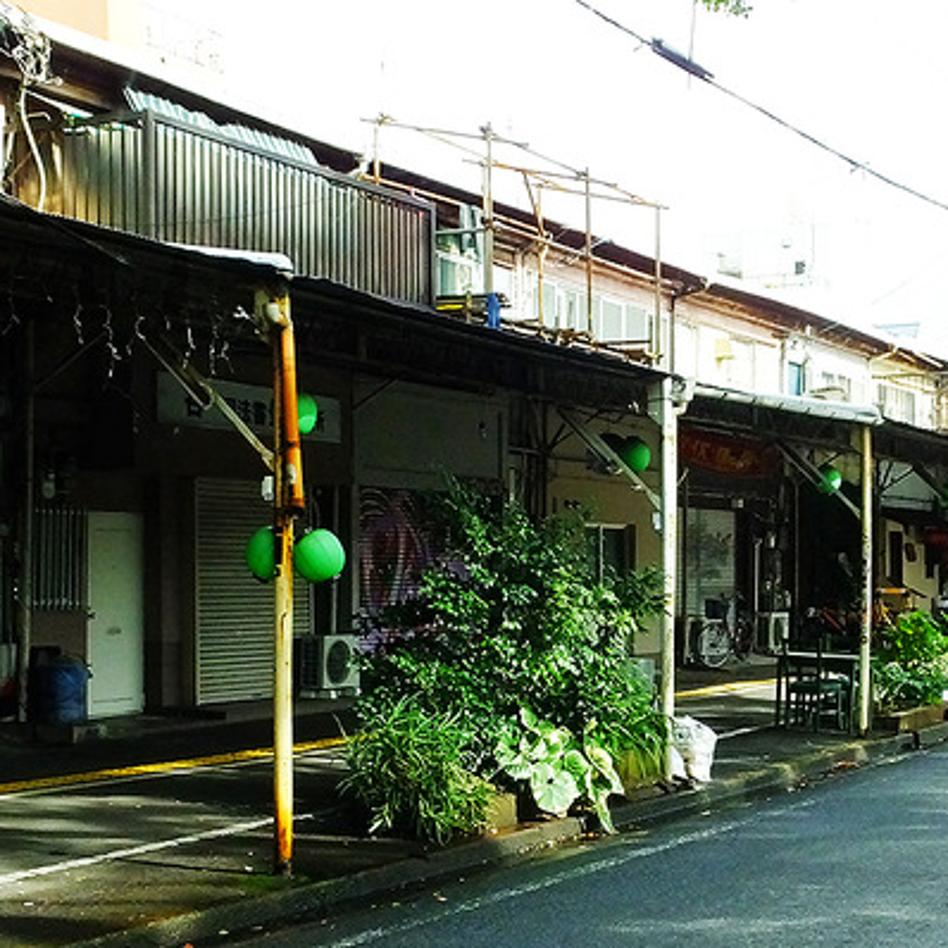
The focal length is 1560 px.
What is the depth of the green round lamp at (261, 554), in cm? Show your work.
Edge pixels: (261, 527), (262, 583)
Physical size ≈ 33.3 cm
Size in pixels = √((262 - 261)² + (583 - 527)²) = 56 px
Distance from the camera = focal length × physical size / size in pixels = 1560 × 33.3 / 56 = 927.6 cm
